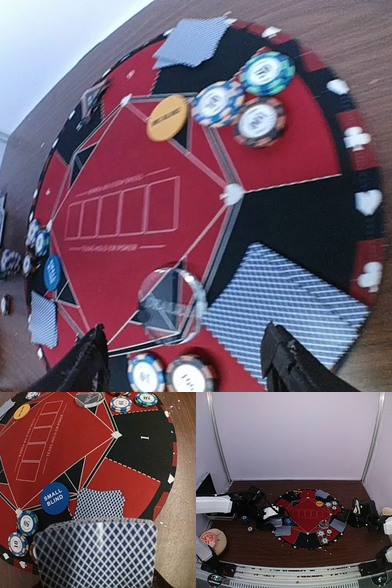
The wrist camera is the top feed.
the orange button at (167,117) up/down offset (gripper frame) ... Up: 2.0 inches.
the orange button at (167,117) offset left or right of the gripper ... Left: 0.6 inches.
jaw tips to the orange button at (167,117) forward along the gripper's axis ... 8.0 inches.
